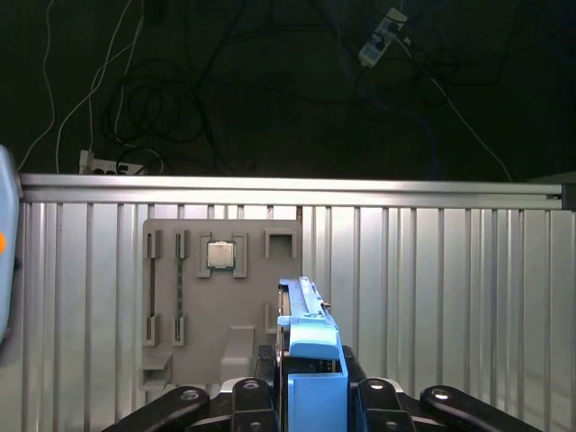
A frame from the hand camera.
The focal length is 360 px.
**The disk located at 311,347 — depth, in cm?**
13.1

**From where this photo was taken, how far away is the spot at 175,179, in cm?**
47.2

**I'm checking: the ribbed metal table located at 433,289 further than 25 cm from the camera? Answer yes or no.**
Yes

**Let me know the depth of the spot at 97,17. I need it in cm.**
127.3

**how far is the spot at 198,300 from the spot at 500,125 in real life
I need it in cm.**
136.6

